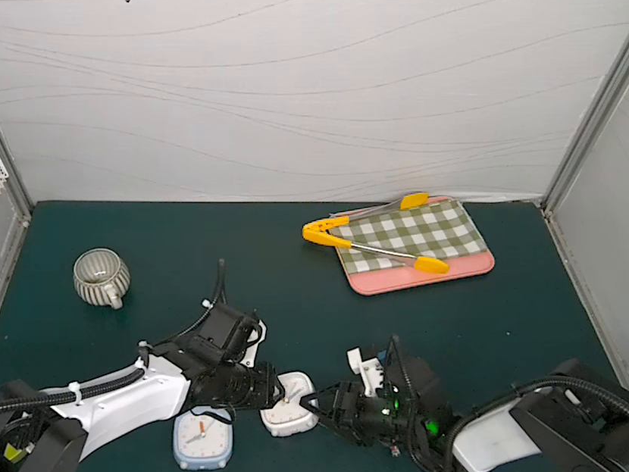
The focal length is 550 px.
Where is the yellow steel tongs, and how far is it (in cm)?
(315, 231), 115.1 cm
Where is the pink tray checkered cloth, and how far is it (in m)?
(391, 248), 1.154 m
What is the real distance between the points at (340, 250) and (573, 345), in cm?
46.8
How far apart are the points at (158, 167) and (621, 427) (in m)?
0.941
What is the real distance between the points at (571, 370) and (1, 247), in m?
1.086
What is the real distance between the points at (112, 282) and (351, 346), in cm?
44.8
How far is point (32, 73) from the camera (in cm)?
101.4
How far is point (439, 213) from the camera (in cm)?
122.0
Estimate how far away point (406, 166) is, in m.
1.193
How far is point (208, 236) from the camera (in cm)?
116.7
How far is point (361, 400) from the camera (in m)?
0.831
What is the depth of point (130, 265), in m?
1.076
